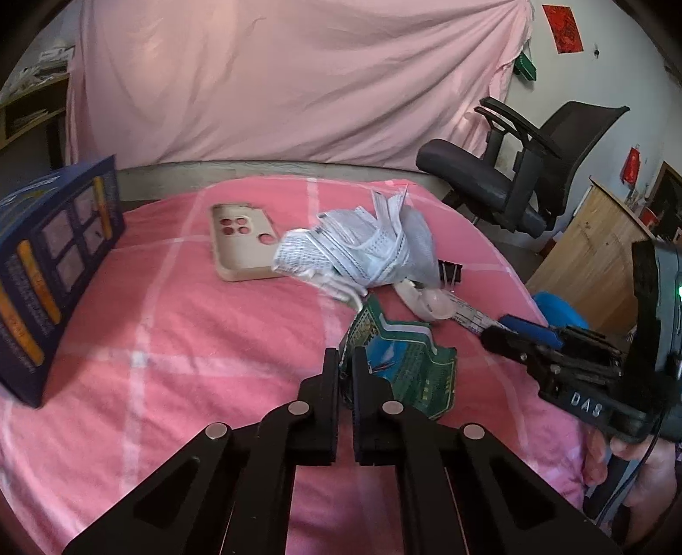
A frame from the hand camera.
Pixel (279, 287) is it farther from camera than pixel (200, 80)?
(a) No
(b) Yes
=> a
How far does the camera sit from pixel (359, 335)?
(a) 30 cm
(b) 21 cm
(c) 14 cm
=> c
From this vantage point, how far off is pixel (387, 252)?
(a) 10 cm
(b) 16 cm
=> b
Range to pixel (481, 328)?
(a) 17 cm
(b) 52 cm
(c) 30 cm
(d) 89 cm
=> a
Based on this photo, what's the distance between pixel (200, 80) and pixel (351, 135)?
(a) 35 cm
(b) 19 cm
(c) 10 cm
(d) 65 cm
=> d
